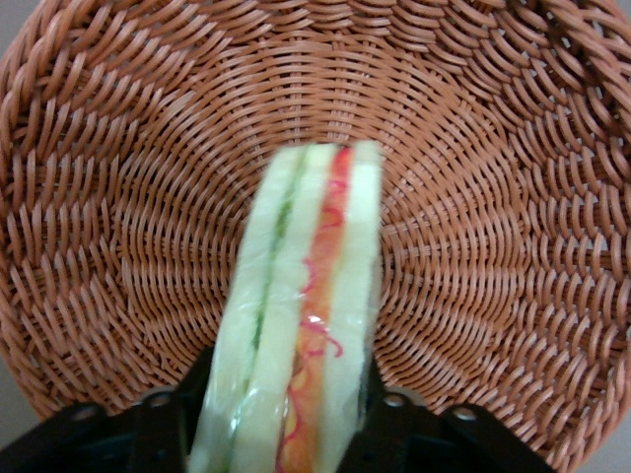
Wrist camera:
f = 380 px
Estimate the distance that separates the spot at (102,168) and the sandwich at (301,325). 0.127 metres
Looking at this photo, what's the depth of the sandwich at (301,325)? 0.124 metres
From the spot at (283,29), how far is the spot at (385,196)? 0.088 metres
